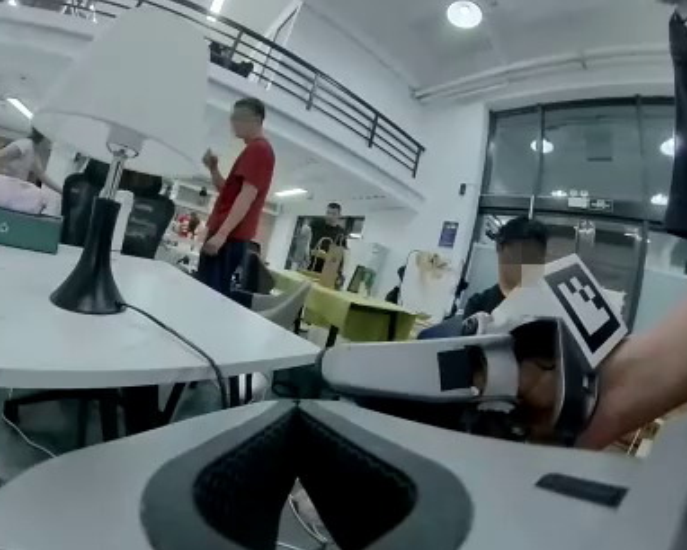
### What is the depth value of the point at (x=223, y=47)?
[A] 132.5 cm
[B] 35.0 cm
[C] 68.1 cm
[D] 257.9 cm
D

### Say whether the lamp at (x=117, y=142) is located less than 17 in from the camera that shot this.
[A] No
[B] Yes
B

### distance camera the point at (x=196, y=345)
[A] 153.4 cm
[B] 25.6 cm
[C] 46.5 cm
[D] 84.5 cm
B

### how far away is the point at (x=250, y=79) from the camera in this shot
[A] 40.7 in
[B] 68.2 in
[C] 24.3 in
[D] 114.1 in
D

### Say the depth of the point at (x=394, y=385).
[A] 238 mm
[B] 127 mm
B

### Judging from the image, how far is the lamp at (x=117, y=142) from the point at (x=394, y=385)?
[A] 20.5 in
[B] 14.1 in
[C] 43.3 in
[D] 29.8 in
B

